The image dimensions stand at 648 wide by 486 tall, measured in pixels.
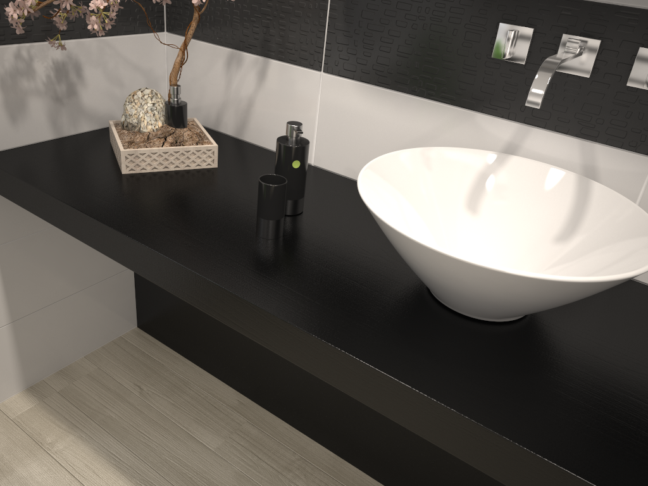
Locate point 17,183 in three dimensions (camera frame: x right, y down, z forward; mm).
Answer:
(-779, -105, 1425)

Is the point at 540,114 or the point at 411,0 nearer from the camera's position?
the point at 540,114

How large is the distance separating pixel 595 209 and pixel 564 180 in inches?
4.2

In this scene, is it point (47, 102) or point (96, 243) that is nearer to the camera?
point (96, 243)

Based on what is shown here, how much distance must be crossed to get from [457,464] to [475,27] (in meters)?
1.13

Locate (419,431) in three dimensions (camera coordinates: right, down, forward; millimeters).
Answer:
(155, 336, 909)

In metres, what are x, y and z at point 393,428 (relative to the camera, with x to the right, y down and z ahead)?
(0.20, 0.59, 1.61)

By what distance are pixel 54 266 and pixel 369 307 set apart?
1.23 meters

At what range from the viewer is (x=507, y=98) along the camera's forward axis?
1.31 metres

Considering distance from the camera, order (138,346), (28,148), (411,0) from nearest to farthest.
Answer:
1. (411,0)
2. (28,148)
3. (138,346)

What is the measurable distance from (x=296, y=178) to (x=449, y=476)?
927 mm

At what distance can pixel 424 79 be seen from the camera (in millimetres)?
1409

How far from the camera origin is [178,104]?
157 cm

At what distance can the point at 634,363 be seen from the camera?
1.00 metres

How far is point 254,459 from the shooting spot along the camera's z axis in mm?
1750

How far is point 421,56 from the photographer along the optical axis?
1.39 m

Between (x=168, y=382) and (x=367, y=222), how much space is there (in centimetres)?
106

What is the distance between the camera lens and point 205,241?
1.23 metres

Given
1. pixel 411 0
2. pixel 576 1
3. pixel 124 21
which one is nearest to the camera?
pixel 576 1

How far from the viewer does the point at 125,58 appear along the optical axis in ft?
5.85

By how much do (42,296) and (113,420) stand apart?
466mm

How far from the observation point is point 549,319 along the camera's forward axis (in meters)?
1.10

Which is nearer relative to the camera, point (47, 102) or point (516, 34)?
point (516, 34)
